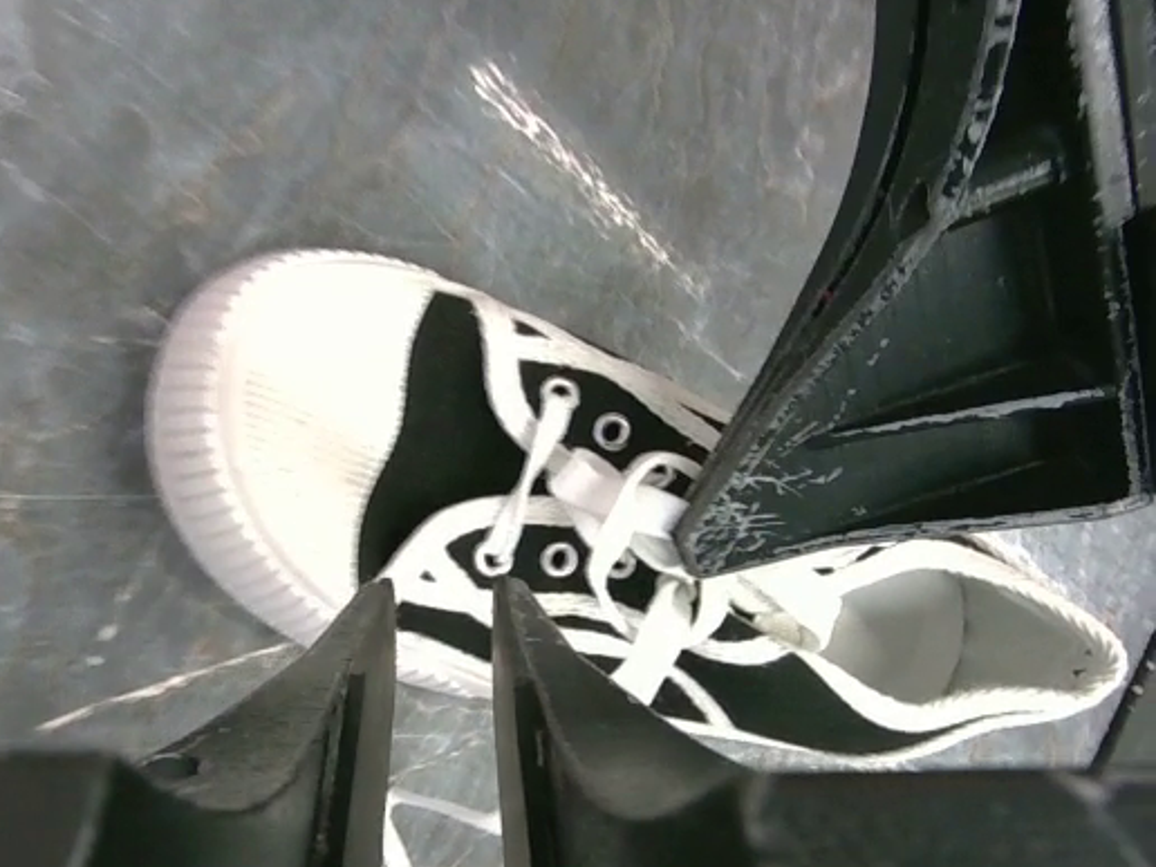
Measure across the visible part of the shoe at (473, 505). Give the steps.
Actual size ≈ 21.2 cm
Opposite edges: (158, 361), (973, 734)
Size in the image = √((973 − 158)² + (734 − 361)²) = 896 px
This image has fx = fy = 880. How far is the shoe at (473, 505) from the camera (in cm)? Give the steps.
Distance = focal length × actual size ÷ size in the image = 880 × 21.2 ÷ 896 = 20.8 cm
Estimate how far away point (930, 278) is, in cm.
15.0
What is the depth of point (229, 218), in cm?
22.0
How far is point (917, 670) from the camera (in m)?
0.234
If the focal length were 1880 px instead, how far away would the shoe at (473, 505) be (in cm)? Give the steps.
Distance = focal length × actual size ÷ size in the image = 1880 × 21.2 ÷ 896 = 44.5 cm
